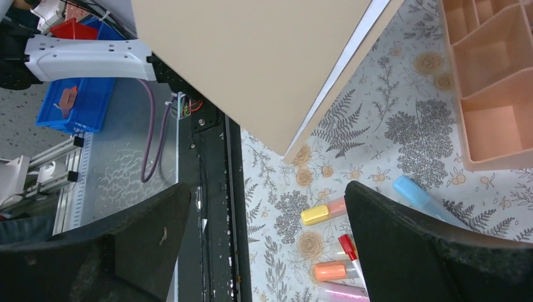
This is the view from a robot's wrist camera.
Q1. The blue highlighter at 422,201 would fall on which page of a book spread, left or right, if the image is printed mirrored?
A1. left

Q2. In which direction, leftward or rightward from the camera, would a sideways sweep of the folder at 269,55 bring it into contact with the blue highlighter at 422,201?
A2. rightward

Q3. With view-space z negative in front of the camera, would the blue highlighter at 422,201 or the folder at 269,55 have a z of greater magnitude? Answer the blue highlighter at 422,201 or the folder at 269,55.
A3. the blue highlighter

